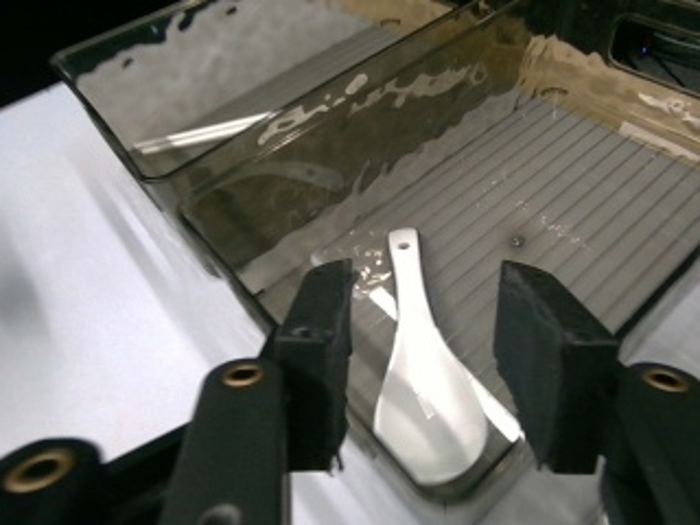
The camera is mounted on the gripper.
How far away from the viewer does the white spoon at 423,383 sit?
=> 7.8 in.
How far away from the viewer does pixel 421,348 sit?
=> 8.1 in.
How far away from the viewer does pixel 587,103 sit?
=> 11.6 in.
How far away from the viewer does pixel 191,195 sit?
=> 8.5 in.
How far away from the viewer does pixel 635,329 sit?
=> 5.2 in.
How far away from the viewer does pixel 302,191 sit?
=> 10.1 in.
